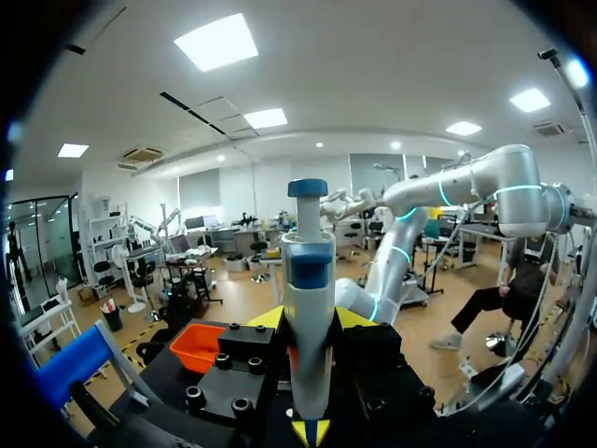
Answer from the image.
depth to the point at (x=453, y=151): 395 centimeters
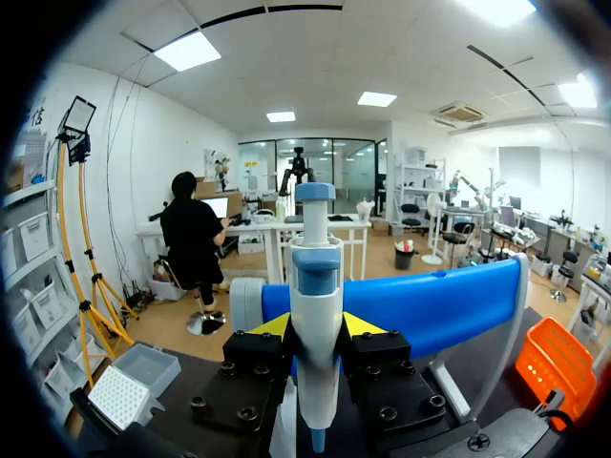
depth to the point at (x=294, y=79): 223 centimeters
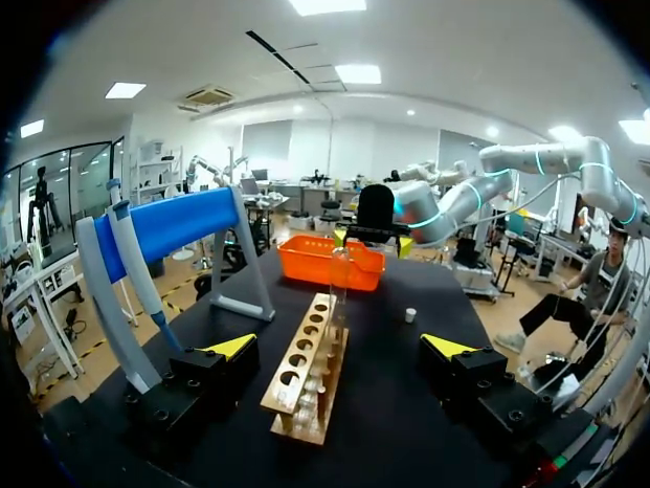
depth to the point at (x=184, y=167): 423 centimeters
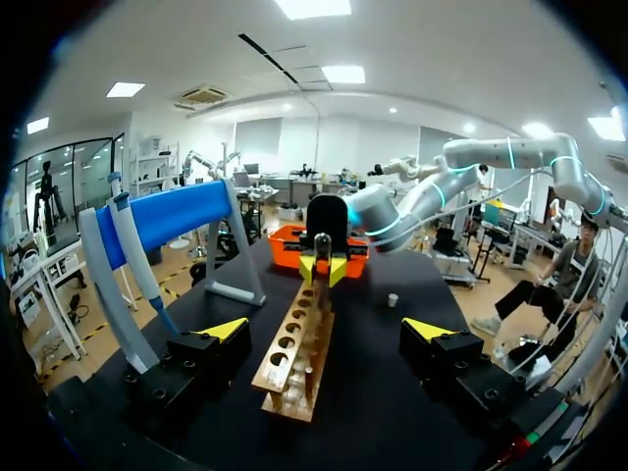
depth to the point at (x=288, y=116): 484 centimeters
